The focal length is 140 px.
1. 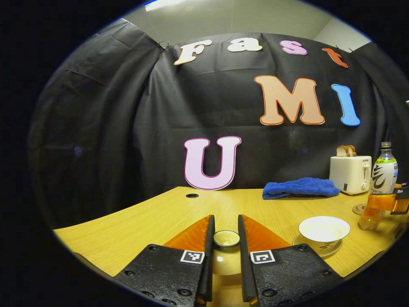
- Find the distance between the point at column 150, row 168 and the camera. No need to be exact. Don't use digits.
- six hundred seventy-three millimetres
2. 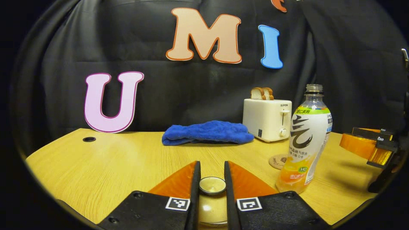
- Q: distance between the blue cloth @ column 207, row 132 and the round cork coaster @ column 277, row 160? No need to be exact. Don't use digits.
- two hundred twenty-eight millimetres
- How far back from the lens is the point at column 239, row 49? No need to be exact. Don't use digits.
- five hundred ninety-six millimetres
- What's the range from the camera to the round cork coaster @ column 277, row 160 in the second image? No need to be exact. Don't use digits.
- two hundred eighty-one millimetres
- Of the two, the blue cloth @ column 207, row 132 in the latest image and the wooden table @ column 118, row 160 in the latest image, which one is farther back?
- the blue cloth
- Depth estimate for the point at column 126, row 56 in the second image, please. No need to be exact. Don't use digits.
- four hundred seventy-four millimetres
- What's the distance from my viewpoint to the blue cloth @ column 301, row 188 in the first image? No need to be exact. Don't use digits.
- three hundred sixty-five millimetres
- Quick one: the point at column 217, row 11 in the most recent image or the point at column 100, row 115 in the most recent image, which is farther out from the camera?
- the point at column 217, row 11 in the most recent image
